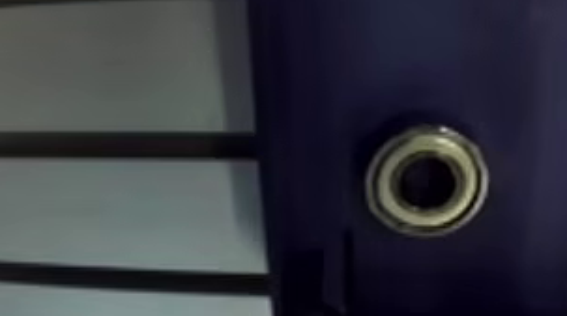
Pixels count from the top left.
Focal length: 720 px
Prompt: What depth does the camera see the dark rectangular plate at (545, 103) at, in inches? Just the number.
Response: 7.6

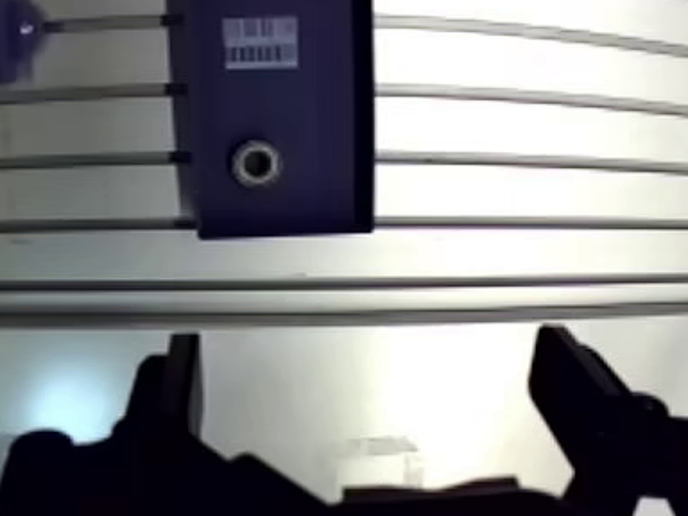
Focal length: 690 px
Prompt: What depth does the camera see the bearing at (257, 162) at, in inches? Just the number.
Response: 19.1

